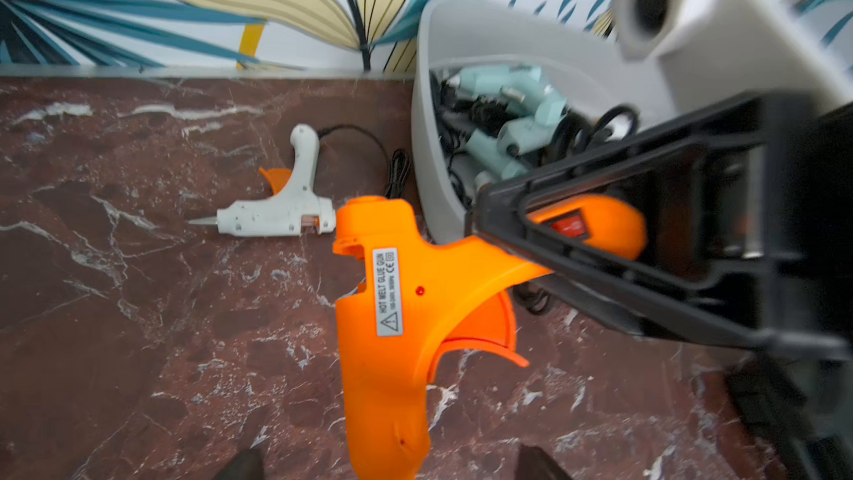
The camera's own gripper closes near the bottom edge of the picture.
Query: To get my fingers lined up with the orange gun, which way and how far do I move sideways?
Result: 1.5 cm to the right.
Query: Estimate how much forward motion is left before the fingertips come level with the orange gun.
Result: Roughly 3.8 cm.
